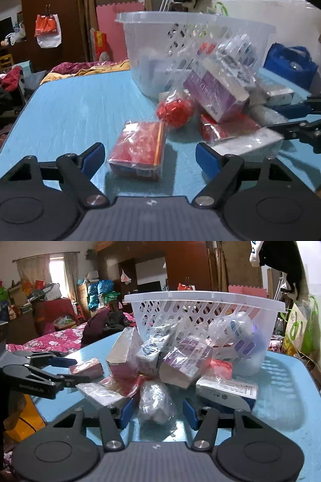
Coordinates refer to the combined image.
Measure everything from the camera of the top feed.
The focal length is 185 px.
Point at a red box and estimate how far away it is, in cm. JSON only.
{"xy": [137, 151], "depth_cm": 13.9}
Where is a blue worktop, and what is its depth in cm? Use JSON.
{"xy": [71, 106], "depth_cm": 27.1}
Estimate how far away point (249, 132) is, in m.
0.164
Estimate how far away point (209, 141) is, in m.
0.179
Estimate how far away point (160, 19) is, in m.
0.207
